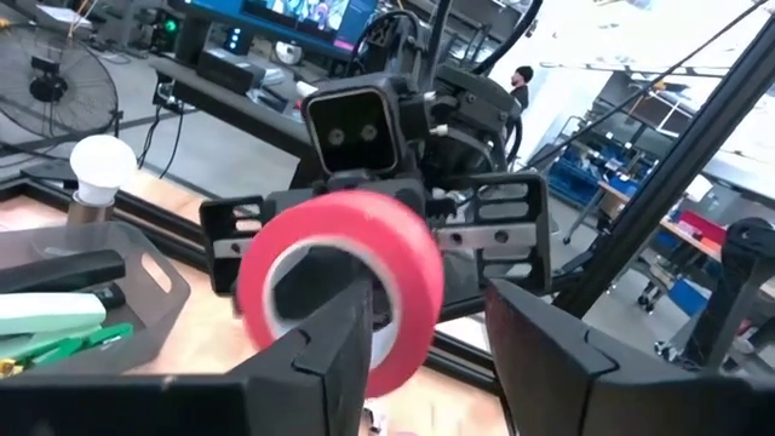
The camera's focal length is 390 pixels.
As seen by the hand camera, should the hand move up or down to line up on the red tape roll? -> Up.
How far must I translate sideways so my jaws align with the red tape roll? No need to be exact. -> 2 centimeters to the left.
